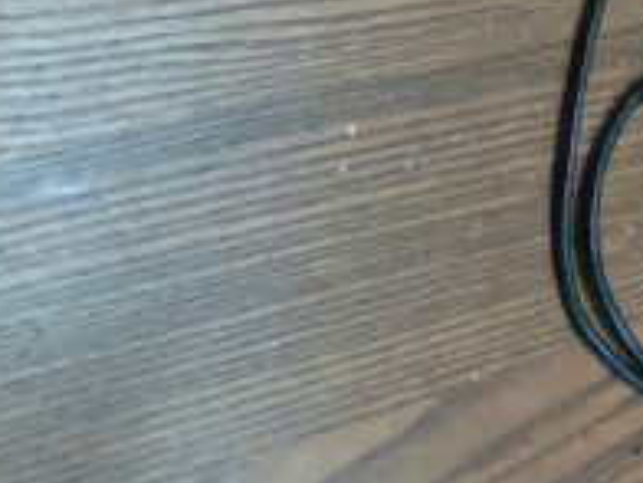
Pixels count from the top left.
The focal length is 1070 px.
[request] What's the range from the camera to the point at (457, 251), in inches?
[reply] 12.2 inches.
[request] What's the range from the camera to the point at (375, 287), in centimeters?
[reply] 29.9 centimeters.
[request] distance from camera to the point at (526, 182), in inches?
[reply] 12.5 inches.
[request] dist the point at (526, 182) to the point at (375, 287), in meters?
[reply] 0.058 meters.
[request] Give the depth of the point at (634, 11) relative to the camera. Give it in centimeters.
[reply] 33.3 centimeters.
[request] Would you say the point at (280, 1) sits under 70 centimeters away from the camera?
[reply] Yes.
